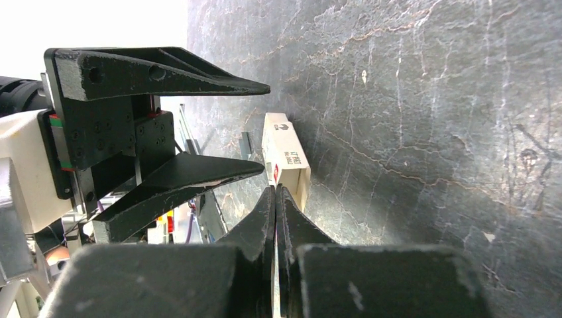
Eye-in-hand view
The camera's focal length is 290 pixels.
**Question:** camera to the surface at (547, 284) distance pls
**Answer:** About 7.2 cm from the camera.

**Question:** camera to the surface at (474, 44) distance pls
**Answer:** About 8.6 cm from the camera.

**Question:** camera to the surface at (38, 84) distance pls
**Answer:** About 18.5 cm from the camera.

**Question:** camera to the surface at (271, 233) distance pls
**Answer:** About 8.7 cm from the camera.

